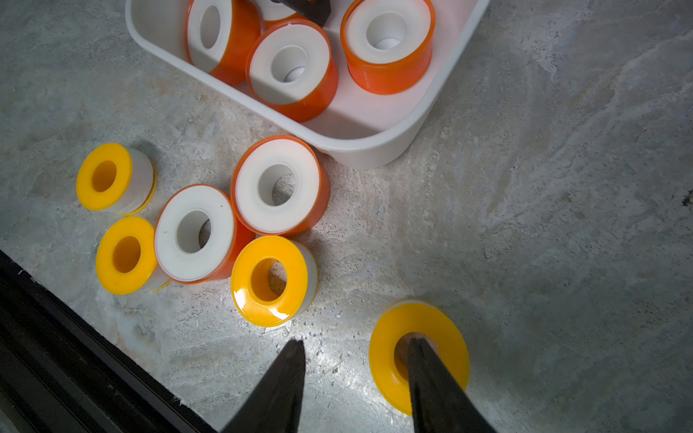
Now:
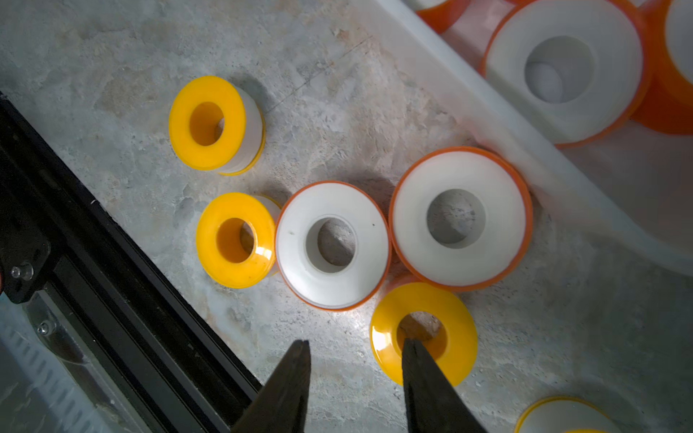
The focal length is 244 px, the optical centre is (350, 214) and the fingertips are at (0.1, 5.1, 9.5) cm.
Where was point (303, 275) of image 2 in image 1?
[176, 260]
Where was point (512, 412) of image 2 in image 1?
[368, 330]
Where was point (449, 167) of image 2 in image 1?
[265, 153]
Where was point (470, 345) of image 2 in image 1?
[301, 272]
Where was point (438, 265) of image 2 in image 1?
[271, 221]
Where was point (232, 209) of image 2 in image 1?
[124, 230]
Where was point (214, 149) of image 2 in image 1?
[109, 191]
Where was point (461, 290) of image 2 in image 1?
[297, 237]
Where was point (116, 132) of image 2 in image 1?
[43, 210]
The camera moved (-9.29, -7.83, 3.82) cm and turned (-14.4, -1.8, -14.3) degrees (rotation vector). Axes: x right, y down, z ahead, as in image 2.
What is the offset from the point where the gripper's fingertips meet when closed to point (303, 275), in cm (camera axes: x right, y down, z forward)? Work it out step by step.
In image 1: (176, 260)
Lens distortion: small
Without the rotation = (176, 260) rotated by (14.4, 1.8, 14.3) degrees = (188, 156)
Shift in y = 156 - 275 = -119 px
Pixels from centre = 156 - 214 = -58 px
Depth = (focal length × move down - pixels from centre × move ahead) / shift = (244 × (-7.83) - (-58) × 3.82) / (-119) = (-1910.52 - (-221.56)) / (-119) = -1688.96 / (-119) = 14.2 cm
Right of the camera ≈ -2.7 cm
Down from the camera ≈ 3.3 cm
Offset = (right, down, depth) - fingertips = (-2.7, 3.3, 14.2) - (0.1, 5.1, 9.5) = (-2.8, -1.8, 4.7) cm
Between the fingers? no
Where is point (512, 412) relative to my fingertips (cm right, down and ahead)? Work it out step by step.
In image 1: (368, 330)
Lens distortion: small
Without the rotation = (368, 330) rotated by (14.4, 1.8, 14.3) degrees = (354, 264)
Shift in x = 354 - 512 = -158 px
Pixels from centre = 354 - 350 = 4 px
Depth = (focal length × move right - pixels from centre × move ahead) / shift = (244 × (-9.29) - 4 × 3.82) / (-158) = (-2266.76 - 15.28) / (-158) = -2282.04 / (-158) = 14.4 cm
Right of the camera ≈ 9.6 cm
Down from the camera ≈ 10.9 cm
Offset = (right, down, depth) - fingertips = (9.6, 10.9, 14.4) - (0.1, 5.1, 9.5) = (9.5, 5.8, 4.9) cm
Between the fingers? no
